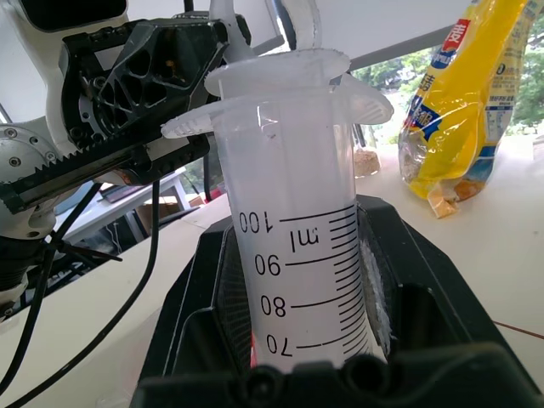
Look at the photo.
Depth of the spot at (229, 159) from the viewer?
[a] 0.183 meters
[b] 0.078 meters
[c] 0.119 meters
b
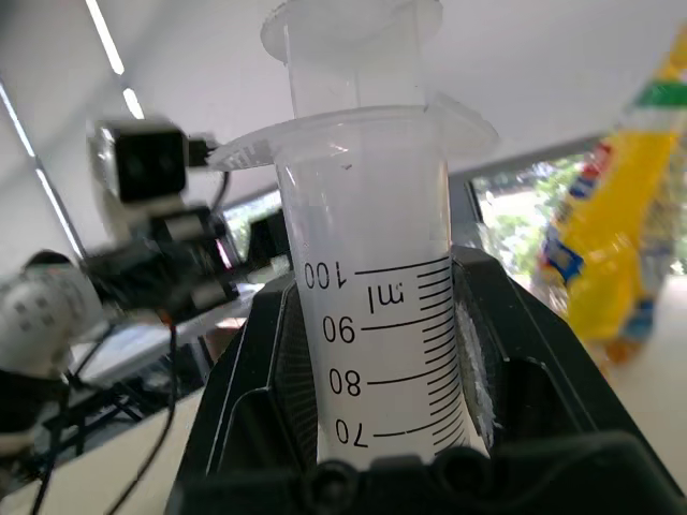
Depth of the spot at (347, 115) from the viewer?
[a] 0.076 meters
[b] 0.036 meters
a
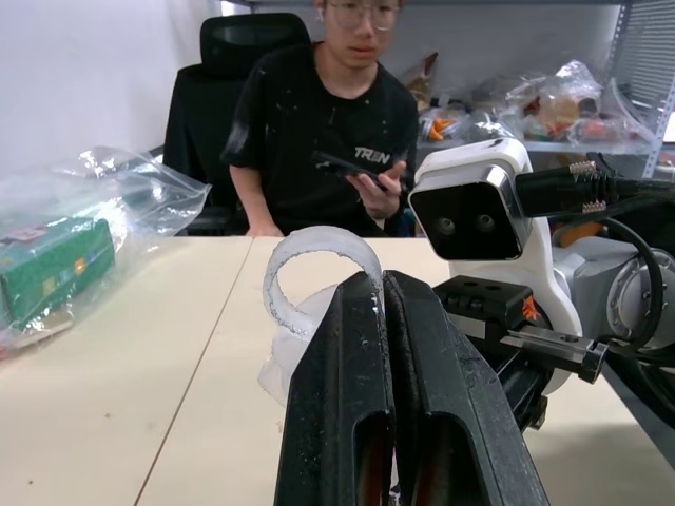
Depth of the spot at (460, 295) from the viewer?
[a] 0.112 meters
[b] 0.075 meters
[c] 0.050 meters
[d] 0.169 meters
d
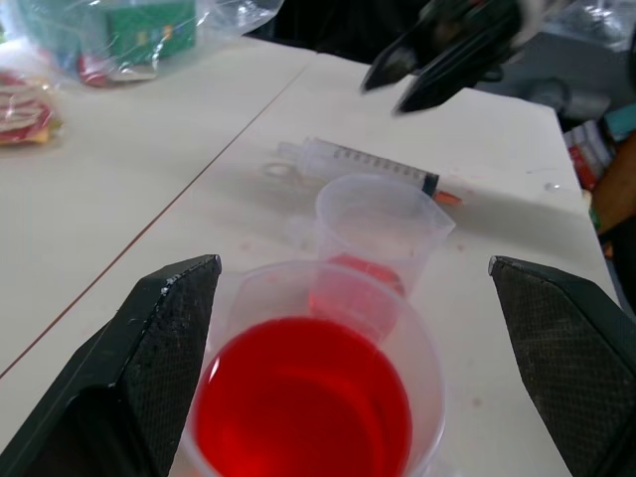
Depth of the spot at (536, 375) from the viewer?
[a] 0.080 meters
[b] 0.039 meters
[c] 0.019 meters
a
